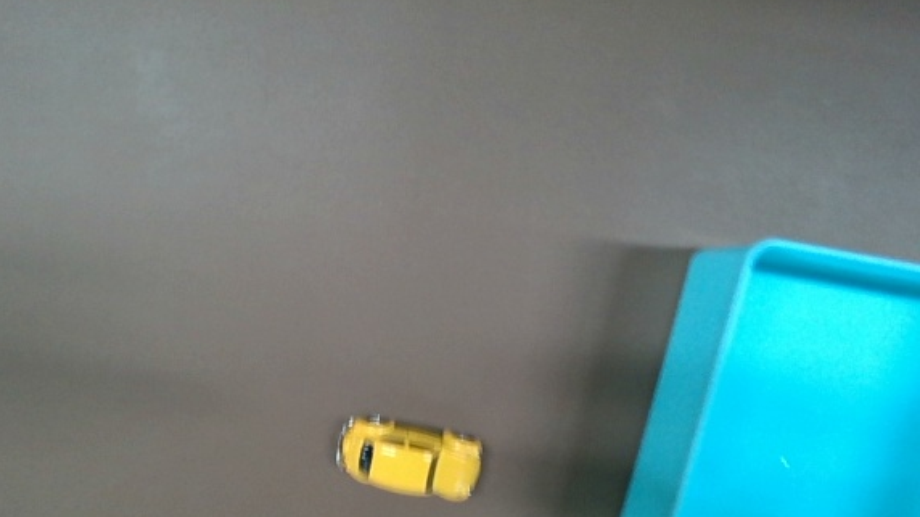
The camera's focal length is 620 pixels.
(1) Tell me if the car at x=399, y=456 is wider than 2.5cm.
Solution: Yes.
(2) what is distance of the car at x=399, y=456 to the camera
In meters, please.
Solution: Estimated at 0.452m.
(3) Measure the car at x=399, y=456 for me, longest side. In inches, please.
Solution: Probably 4.2in.
